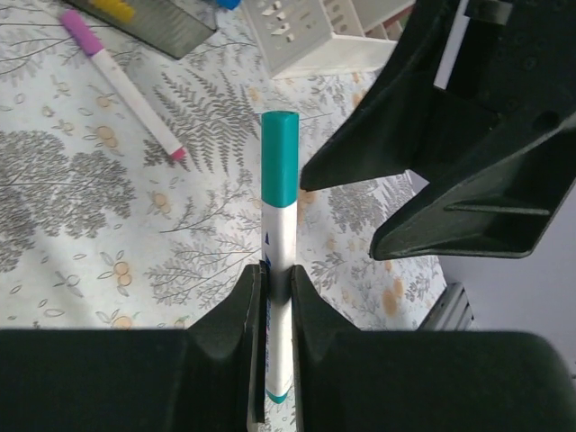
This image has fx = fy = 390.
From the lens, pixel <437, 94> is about 207 mm away.
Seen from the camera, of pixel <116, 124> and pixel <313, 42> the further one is pixel <313, 42>.
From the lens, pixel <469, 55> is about 202 mm away.
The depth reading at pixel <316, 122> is 497 mm.
